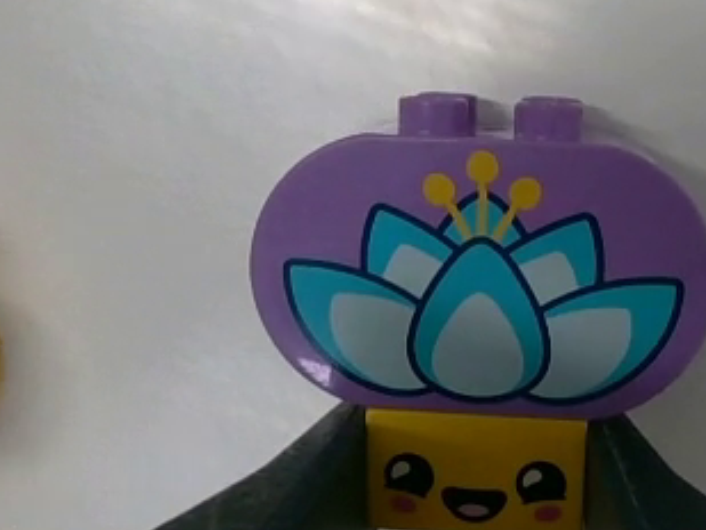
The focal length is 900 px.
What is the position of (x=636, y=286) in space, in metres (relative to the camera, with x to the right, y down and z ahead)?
(0.038, 0.003, 0.115)

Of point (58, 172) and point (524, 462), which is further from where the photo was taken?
point (58, 172)

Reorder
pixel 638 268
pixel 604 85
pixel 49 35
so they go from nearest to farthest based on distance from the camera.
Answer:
1. pixel 638 268
2. pixel 604 85
3. pixel 49 35

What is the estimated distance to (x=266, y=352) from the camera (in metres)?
0.167

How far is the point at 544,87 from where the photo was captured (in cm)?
14.6

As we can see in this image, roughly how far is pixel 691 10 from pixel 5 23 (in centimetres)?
11.6

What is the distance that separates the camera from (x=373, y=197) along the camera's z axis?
119 mm

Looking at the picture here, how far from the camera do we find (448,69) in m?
0.150

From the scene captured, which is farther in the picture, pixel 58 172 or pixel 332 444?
pixel 58 172

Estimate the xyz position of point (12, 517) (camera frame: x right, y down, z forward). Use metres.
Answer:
(-0.065, 0.050, 0.186)

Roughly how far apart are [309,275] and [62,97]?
6.9 cm

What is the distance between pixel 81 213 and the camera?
6.71 inches

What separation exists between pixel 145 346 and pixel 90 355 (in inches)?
0.43

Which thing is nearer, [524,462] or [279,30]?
[524,462]

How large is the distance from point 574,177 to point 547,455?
0.040 meters

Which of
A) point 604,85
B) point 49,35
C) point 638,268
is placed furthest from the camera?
point 49,35

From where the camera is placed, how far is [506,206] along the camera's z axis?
0.381ft

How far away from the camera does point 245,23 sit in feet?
0.514

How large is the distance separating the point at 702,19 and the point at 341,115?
62mm

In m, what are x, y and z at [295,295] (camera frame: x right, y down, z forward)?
(-0.007, 0.004, 0.125)

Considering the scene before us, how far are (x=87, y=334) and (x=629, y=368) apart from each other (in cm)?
10.3

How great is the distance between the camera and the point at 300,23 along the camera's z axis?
0.154m

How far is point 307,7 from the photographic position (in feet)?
0.504
